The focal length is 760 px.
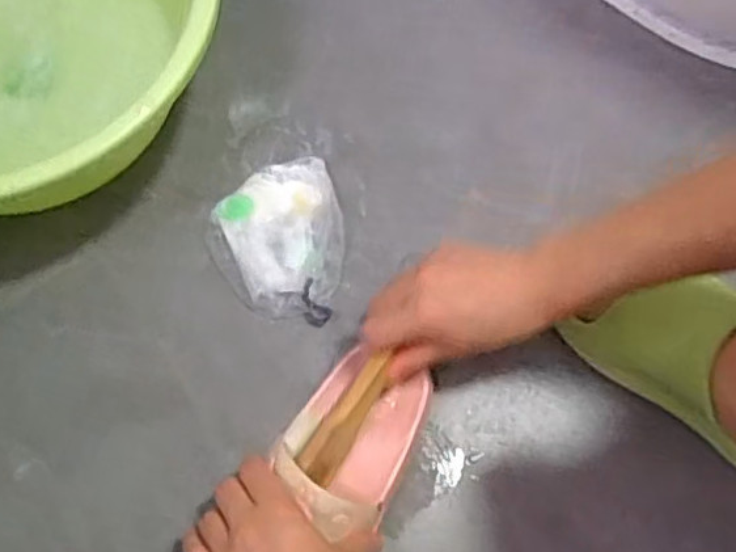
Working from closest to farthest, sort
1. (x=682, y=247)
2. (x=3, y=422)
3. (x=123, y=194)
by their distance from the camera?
(x=682, y=247) → (x=3, y=422) → (x=123, y=194)

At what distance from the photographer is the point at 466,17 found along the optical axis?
0.73 meters

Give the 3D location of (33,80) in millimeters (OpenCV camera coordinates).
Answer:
(-302, -177, 649)

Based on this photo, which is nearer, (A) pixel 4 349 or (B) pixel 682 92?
(A) pixel 4 349

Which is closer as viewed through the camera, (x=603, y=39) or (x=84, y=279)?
(x=84, y=279)

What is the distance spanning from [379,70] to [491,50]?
0.11 m

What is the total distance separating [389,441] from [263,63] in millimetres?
368

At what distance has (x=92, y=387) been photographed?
1.880 ft

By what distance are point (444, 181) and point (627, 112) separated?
0.587 ft

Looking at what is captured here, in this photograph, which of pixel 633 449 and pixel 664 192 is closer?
pixel 664 192

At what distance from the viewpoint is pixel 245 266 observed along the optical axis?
0.60m

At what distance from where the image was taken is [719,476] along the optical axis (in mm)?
584

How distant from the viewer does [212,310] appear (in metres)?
0.60

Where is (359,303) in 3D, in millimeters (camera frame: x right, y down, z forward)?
(-8, 22, 617)

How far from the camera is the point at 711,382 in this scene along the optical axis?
1.797ft

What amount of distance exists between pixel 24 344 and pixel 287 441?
22.8 centimetres

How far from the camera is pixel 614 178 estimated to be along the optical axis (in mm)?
675

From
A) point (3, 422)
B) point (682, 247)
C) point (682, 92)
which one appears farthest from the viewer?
point (682, 92)

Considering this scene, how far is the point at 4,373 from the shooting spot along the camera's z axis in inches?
22.35

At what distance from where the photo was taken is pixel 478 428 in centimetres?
58.8

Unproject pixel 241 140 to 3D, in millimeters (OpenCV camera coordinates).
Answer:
(-114, -121, 666)

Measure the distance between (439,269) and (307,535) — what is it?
18.4 cm

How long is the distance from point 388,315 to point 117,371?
0.735 ft
